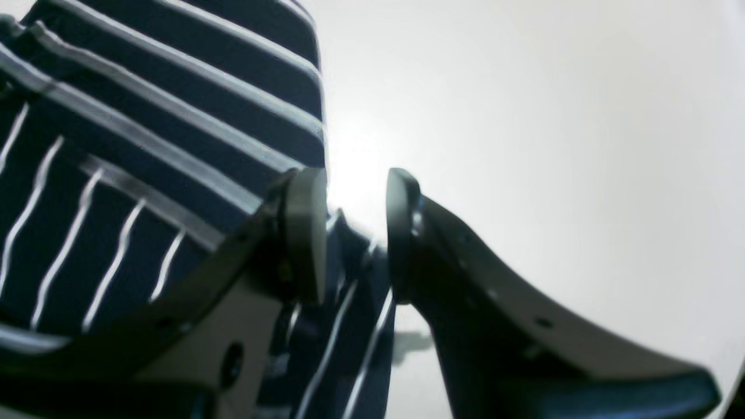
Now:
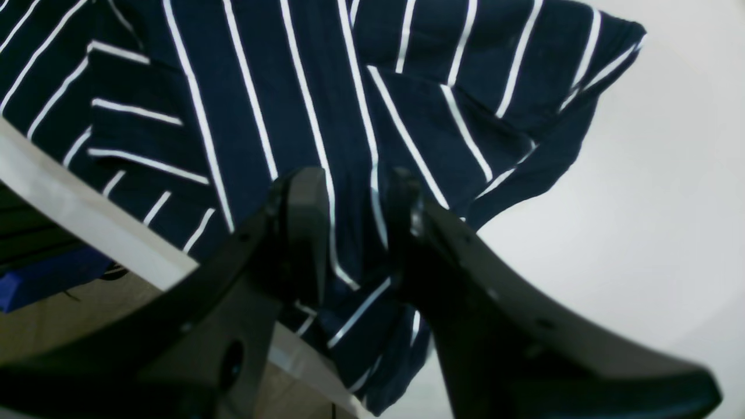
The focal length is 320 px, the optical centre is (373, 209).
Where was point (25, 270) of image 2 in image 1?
out of view
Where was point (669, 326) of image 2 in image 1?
out of view
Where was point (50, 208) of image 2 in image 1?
out of view
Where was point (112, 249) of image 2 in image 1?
out of view
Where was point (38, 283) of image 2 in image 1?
out of view
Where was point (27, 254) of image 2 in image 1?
out of view
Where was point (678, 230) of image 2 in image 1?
out of view
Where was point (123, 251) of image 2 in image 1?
out of view
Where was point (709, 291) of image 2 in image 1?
out of view
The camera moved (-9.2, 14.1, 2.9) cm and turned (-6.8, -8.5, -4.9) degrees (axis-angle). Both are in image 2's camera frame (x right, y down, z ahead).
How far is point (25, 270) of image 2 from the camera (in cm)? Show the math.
Match in image 1: out of view, so can't triangulate
Depth by eye ≈ 27.4 cm
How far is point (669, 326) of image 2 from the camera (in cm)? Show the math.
Match in image 1: out of view, so can't triangulate
Depth by eye ≈ 20.9 cm
